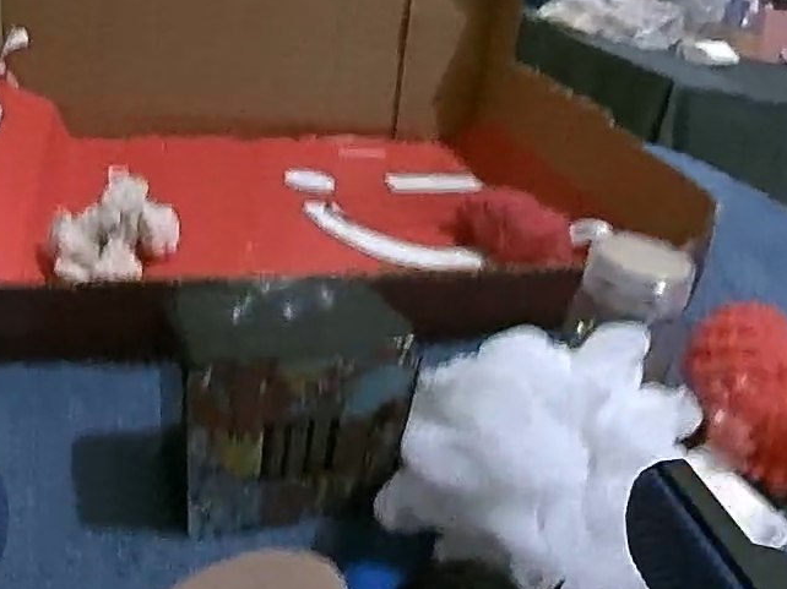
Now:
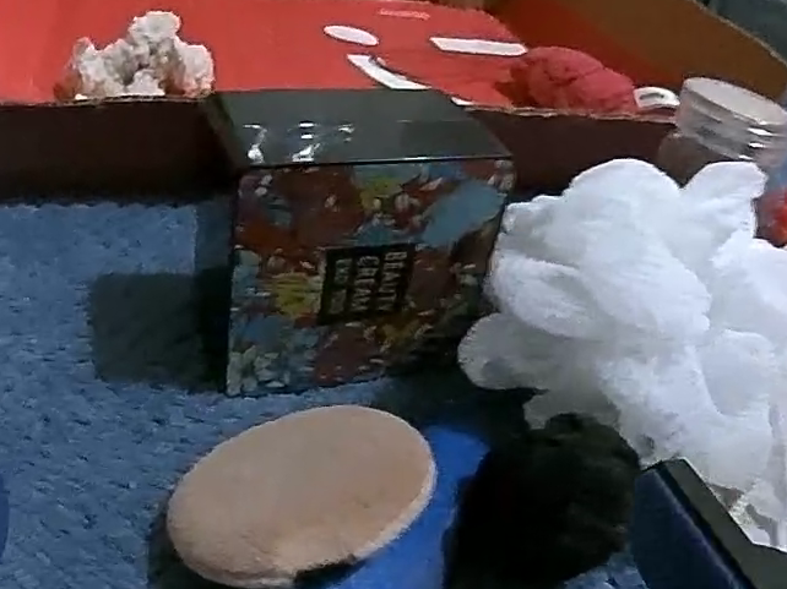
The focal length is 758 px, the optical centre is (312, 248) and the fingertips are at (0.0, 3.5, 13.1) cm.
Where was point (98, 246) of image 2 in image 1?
[80, 405]
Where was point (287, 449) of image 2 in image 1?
[233, 586]
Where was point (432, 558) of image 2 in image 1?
out of view
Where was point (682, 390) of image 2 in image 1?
[561, 533]
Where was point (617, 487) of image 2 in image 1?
out of view
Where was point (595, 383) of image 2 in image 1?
[486, 530]
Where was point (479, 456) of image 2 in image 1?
[394, 586]
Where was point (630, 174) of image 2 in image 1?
[524, 347]
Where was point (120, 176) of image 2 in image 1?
[98, 337]
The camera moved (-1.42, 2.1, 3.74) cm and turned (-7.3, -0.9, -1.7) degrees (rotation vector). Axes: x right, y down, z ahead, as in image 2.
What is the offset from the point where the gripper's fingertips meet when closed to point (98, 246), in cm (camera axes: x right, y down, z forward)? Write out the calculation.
Match in image 1: (80, 405)
Lens distortion: too large to triangulate
Estimated depth ~ 22.6 cm
Right of the camera = (x - centre x) * depth / focal length = (98 - 312) * 22.6 / 758 = -6.4 cm
Down from the camera = (y - centre y) * depth / focal length = (246 - 248) * 22.6 / 758 = -0.1 cm
Offset = (right, down, depth) - fingertips = (-6.4, -0.1, 22.6) - (0.0, 3.5, 13.1) = (-6.4, -3.6, 9.5) cm
Between the fingers? no
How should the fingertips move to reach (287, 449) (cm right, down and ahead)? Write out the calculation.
Match in image 1: (233, 586)
Lens distortion: too large to triangulate
Estimated depth ~ 15.1 cm
Right of the camera = (x - centre x) * depth / focal length = (287 - 312) * 15.1 / 758 = -0.5 cm
Down from the camera = (y - centre y) * depth / focal length = (449 - 248) * 15.1 / 758 = 4.0 cm
Offset = (right, down, depth) - fingertips = (-0.5, 4.0, 15.1) - (0.0, 3.5, 13.1) = (-0.5, 0.5, 2.0) cm
Between the fingers? no
